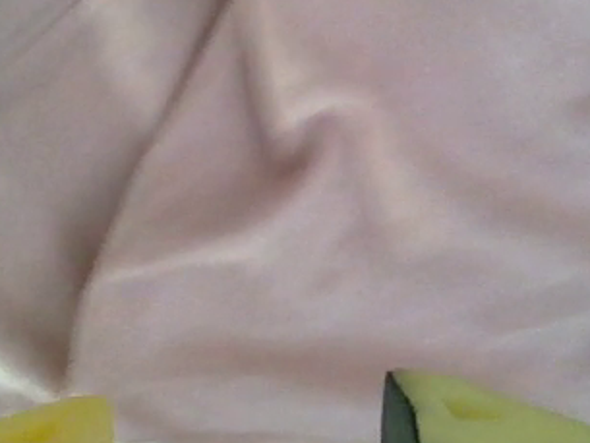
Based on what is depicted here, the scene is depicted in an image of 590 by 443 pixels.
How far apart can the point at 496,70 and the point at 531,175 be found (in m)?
0.033

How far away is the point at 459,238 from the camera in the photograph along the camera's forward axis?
21.7cm

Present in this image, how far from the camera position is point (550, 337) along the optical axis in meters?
0.238

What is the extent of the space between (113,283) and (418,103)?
9.1 cm

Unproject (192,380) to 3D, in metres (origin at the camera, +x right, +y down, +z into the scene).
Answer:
(-0.027, 0.041, 0.205)

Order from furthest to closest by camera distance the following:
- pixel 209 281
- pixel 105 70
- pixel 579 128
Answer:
pixel 579 128, pixel 209 281, pixel 105 70

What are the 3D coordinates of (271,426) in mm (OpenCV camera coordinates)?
(-7, 56, 218)

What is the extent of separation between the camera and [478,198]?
215 millimetres

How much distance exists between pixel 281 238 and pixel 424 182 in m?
0.042

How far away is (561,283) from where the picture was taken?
0.765 feet

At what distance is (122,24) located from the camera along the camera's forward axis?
0.170 metres

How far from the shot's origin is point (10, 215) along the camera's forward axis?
0.176m

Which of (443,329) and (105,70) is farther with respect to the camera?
(443,329)

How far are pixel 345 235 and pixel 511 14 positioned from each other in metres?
0.073

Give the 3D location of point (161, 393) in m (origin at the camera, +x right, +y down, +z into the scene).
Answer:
(-0.035, 0.045, 0.204)

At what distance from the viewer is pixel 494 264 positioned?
0.733 feet

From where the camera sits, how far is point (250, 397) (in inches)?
8.37

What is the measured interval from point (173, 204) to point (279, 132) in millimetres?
32

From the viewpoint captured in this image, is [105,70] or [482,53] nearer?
[105,70]

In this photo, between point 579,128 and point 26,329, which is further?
point 579,128

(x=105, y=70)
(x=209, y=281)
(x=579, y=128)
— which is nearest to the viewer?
(x=105, y=70)

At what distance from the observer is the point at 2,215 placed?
0.576 ft
